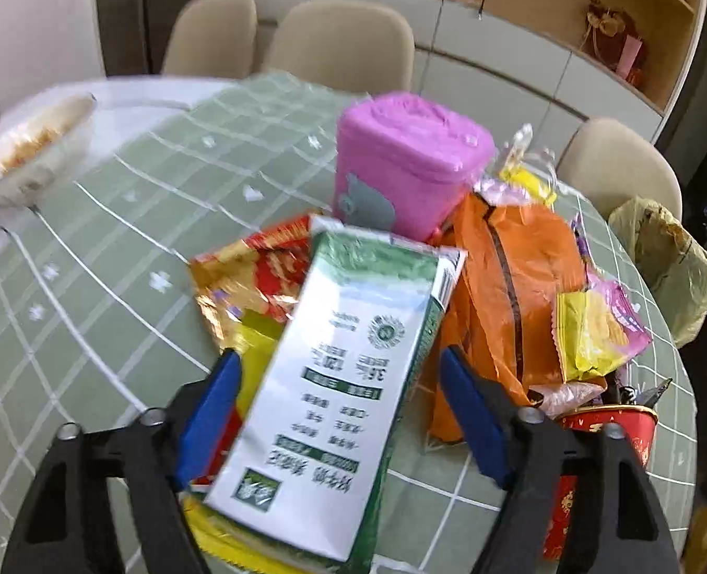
the spot at (x=415, y=145) camera distance:
14.7 cm
the spot at (x=370, y=461) depth:
9.8 cm
Distance (the spot at (x=370, y=461), the spot at (x=555, y=283)):
14.0 cm
the spot at (x=555, y=283) camera distance:
16.0 cm
the spot at (x=181, y=277) depth (from camera):
18.4 cm
